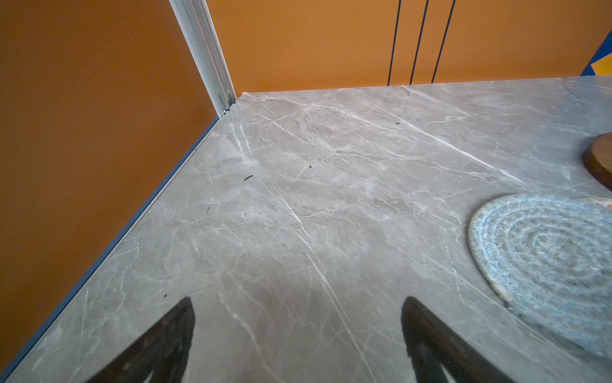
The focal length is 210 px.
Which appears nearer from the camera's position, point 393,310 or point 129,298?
point 393,310

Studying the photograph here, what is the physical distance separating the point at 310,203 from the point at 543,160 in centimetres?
23.8

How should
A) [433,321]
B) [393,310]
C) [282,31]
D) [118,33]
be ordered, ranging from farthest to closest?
[282,31] > [118,33] > [393,310] > [433,321]

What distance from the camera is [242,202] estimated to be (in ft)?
0.80

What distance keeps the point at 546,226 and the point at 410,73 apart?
0.31 meters

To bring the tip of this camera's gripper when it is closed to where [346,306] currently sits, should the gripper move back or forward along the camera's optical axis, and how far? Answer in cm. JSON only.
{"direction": "forward", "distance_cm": 6.4}

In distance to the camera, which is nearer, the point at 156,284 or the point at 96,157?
the point at 156,284

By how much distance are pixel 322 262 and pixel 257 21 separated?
15.67 inches

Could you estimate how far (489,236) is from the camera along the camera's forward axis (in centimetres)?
17.3

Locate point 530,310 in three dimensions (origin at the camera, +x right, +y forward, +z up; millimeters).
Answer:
(152, 140, -75)

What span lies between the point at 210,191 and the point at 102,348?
155 millimetres

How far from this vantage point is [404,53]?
36.3 centimetres

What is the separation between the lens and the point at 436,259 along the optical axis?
0.557ft

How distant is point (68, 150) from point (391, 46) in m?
0.46

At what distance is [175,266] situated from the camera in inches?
7.95

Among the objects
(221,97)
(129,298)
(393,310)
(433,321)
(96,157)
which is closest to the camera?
(433,321)

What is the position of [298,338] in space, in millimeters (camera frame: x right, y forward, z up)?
(0, 149, -98)

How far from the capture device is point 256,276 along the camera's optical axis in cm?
18.3

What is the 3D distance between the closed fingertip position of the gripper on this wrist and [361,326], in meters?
0.08

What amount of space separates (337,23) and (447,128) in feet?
0.78

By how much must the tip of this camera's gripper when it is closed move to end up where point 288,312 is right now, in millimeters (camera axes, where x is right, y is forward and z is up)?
(-6, 67, -37)

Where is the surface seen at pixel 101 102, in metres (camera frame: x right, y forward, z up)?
(-0.231, 0.251, 0.093)

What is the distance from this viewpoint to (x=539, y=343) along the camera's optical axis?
12.9 centimetres

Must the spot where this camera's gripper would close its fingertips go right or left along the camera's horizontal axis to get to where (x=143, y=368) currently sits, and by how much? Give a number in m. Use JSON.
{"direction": "left", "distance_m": 0.046}

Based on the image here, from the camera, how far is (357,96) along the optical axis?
367 millimetres

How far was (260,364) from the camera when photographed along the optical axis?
0.469 feet

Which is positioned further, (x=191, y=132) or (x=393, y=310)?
(x=191, y=132)
